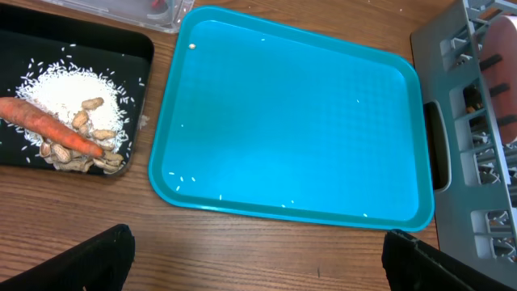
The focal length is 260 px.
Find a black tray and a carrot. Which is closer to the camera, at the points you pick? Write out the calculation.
Black tray: at (114, 48), depth ≈ 34.9 cm
Carrot: at (20, 112), depth ≈ 27.4 cm
Compare the depths: 27.4 < 34.9
Answer: carrot
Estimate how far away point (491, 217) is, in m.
0.337
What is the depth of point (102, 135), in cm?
31.0
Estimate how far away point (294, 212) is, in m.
0.348
